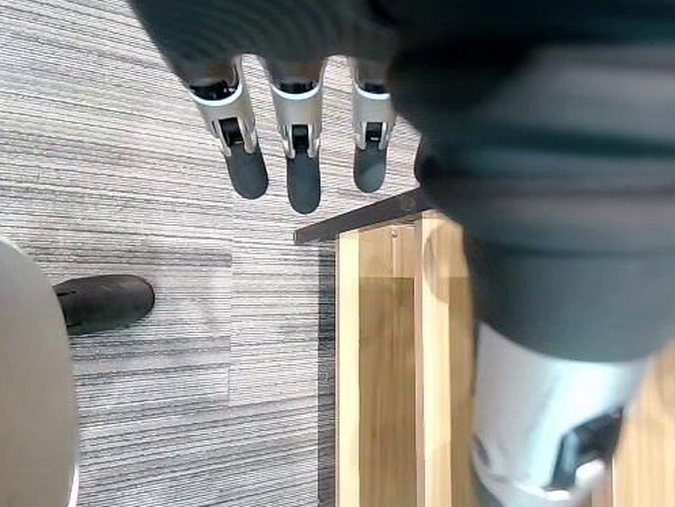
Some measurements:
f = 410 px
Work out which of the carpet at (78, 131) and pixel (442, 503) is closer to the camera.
Pixel (442, 503).

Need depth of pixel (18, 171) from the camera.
About 46.8 centimeters.

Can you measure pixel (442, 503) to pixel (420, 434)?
About 6.5 centimeters.

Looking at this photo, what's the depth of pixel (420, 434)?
About 39.7 centimeters.

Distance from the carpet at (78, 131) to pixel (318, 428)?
About 53.5 centimeters.

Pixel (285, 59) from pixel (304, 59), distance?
About 0.4 centimeters.

